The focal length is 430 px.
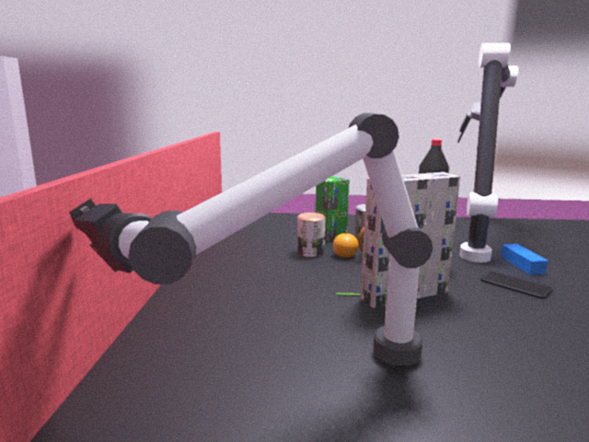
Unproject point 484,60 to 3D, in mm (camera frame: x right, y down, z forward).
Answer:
(507, -427, 1135)

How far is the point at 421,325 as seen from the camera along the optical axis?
0.826 m

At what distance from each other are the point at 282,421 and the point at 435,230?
0.521m

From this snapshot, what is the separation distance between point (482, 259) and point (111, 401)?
0.939 metres

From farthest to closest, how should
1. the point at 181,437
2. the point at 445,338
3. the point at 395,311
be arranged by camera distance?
the point at 445,338
the point at 395,311
the point at 181,437

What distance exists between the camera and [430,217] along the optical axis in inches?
35.26

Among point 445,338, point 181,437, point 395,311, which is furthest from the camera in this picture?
point 445,338

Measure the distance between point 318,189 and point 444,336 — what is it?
0.630 metres

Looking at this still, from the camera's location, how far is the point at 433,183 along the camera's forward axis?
0.877 metres

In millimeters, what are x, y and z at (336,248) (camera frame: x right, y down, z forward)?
(115, 73, 1165)

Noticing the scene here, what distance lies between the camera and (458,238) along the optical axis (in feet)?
4.452

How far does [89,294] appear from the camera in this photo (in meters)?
0.684

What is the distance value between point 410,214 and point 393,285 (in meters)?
0.120

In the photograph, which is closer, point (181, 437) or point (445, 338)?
point (181, 437)

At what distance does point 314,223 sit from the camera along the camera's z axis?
1150mm

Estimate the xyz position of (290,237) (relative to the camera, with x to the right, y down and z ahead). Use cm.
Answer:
(-1.1, 5.1, 135.8)

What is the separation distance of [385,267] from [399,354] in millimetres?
226

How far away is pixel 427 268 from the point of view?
3.047ft

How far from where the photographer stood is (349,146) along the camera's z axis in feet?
1.891

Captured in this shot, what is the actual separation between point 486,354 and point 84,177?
710 mm

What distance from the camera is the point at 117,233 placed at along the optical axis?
0.500 metres
